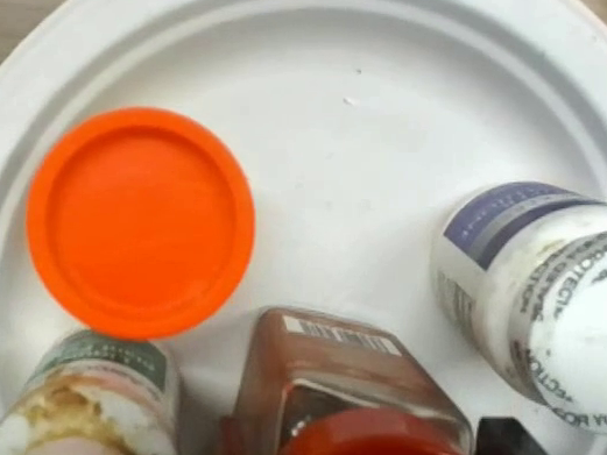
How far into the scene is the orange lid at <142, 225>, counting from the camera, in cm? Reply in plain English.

Along the camera's viewing axis, the orange lid at <142, 225> is 18.9 cm out.

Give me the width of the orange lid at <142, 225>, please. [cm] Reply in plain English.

The real width of the orange lid at <142, 225> is roughly 5.1 cm.

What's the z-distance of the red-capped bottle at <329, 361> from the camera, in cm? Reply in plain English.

The red-capped bottle at <329, 361> is at a depth of 19.1 cm.

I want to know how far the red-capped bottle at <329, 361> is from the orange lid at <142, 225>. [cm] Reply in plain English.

The red-capped bottle at <329, 361> and the orange lid at <142, 225> sit about 5.1 cm from each other.

